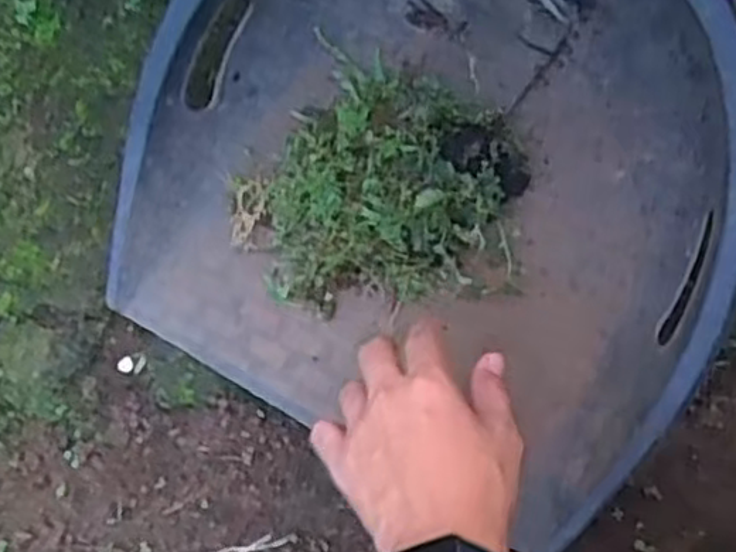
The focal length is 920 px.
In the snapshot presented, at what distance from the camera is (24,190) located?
2.317 ft

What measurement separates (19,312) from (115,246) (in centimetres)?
8.8

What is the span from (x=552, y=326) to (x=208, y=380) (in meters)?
0.250

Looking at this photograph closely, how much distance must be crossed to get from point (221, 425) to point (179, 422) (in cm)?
3.2

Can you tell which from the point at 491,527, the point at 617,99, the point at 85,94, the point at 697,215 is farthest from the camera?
the point at 85,94

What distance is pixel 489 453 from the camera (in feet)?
1.563

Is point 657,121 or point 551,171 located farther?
point 551,171

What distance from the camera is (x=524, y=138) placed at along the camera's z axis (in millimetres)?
697

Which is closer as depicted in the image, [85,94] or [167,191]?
[167,191]

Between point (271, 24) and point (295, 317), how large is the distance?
0.207m

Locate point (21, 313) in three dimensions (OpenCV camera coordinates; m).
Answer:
(-0.255, 0.028, 0.678)

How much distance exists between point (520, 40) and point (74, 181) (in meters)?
0.354

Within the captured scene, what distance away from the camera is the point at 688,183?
22.84 inches

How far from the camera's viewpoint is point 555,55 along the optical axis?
0.677 metres

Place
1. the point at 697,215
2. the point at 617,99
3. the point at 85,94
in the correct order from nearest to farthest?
1. the point at 697,215
2. the point at 617,99
3. the point at 85,94

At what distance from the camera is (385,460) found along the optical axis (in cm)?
48.3

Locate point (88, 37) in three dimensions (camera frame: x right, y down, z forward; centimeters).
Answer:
(-22.8, -19.5, 75.1)

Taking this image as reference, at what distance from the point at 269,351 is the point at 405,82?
22.2 cm

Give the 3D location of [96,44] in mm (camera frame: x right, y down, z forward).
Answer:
(-221, -188, 750)

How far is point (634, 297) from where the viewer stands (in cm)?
60.8

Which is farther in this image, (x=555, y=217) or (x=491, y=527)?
(x=555, y=217)

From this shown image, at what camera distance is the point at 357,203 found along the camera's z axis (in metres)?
0.653

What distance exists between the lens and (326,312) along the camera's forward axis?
26.21 inches
